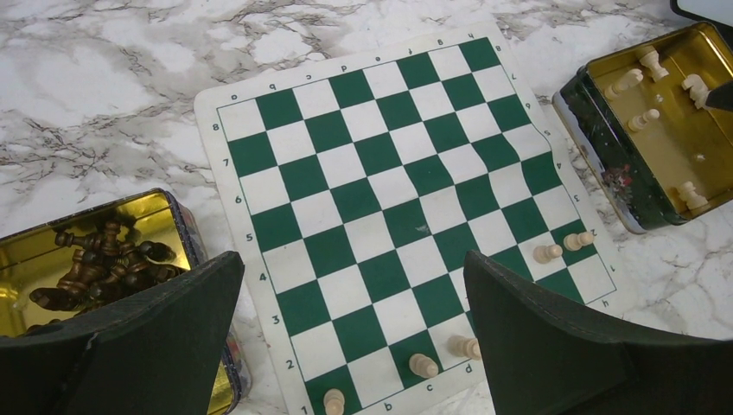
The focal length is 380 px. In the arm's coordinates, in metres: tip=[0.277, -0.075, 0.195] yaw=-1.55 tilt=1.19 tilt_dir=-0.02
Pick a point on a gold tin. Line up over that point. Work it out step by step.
Gold tin: at (34, 261)
Going straight down, the gripper lands at: (336, 298)
Offset right in the image ≈ -0.240 m
Offset up in the image ≈ 0.027 m
Image right, in the arm's axes = (cos(yaw), sin(yaw)) = (cos(-1.55), sin(-1.55)) = (0.021, -1.000)
Image up, in the arm's axes = (-sin(yaw), cos(yaw)) = (1.000, 0.021)
Move = offset right * image right + offset up * image up = -0.240 * (0.021, -1.000) + 0.027 * (1.000, 0.021) = (0.022, 0.241) m
Goal = tip + move = (0.277, -0.075) + (0.022, 0.241) = (0.299, 0.166) m
Distance to move = sqrt(0.022^2 + 0.241^2) = 0.242 m
Lined up to begin with (within 0.02 m)? 0.242 >= 0.02, so no
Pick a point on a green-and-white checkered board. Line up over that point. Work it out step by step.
Green-and-white checkered board: at (390, 169)
Going straight down, the gripper lands at: (336, 298)
Offset right in the image ≈ 0.048 m
Offset up in the image ≈ 0.121 m
Image right, in the arm's axes = (cos(yaw), sin(yaw)) = (cos(-1.55), sin(-1.55)) = (0.021, -1.000)
Image up, in the arm's axes = (-sin(yaw), cos(yaw)) = (1.000, 0.021)
Move = offset right * image right + offset up * image up = 0.048 * (0.021, -1.000) + 0.121 * (1.000, 0.021) = (0.122, -0.045) m
Goal = tip + move = (0.277, -0.075) + (0.122, -0.045) = (0.399, -0.120) m
Distance to move = sqrt(0.122^2 + (-0.045)^2) = 0.130 m
Lined up to begin with (within 0.02 m)? 0.130 >= 0.02, so no
